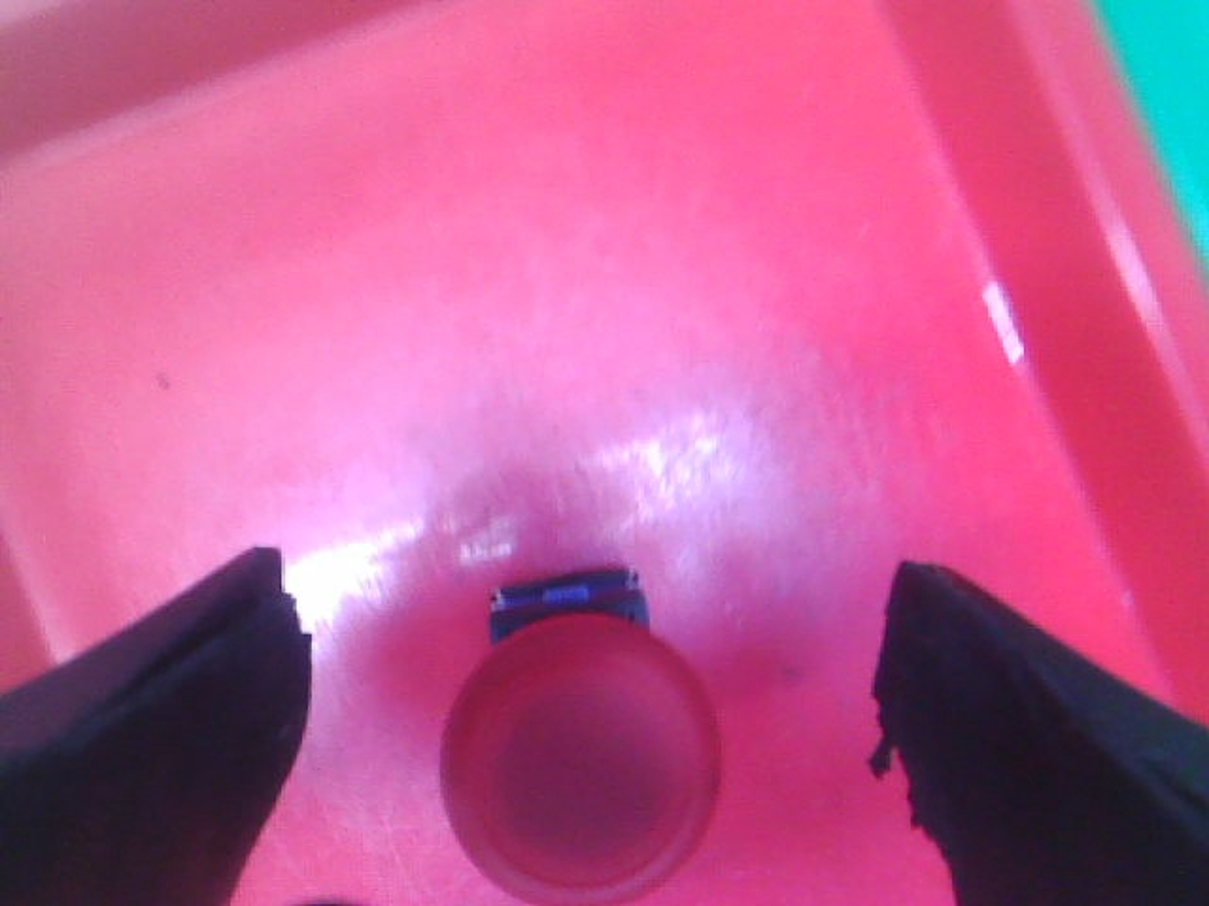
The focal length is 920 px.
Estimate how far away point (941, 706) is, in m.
0.096
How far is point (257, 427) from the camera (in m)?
0.200
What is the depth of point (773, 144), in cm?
21.2
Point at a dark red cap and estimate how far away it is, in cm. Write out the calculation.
Position in the image: (580, 755)
Opposite edges: (442, 760), (718, 760)
Size in the image = 718 - 442 = 276 px
Real size ≈ 3.7 cm
Distance = focal length × real size / size in the image = 920 × 3.7 / 276 = 12.3 cm
